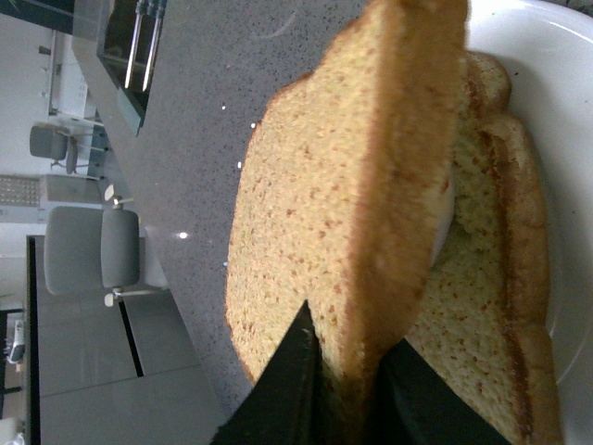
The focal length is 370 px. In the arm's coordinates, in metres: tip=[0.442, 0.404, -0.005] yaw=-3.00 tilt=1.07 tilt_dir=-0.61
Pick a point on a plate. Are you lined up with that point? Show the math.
Plate: pixel (540, 39)
Where the gripper would land if it went straight down: (420, 302)
Offset right in the picture ≈ 0.034 m
Offset up in the picture ≈ 0.090 m
Picture right, in the arm's axes = (cos(yaw), sin(yaw)) = (cos(-3.00), sin(-3.00)) = (-0.990, -0.141)
Picture up, in the arm's axes = (-sin(yaw), cos(yaw)) = (0.141, -0.990)
Move = offset right × picture right + offset up × picture up = 0.034 × (-0.990, -0.141) + 0.090 × (0.141, -0.990) = (-0.021, -0.094) m
Goal = tip + move = (0.442, 0.404) + (-0.021, -0.094) = (0.421, 0.310) m
Distance to move = √((-0.021)² + (-0.094)²) = 0.096 m
Lined up (within 0.02 m)? 0.096 ≥ 0.02, so no
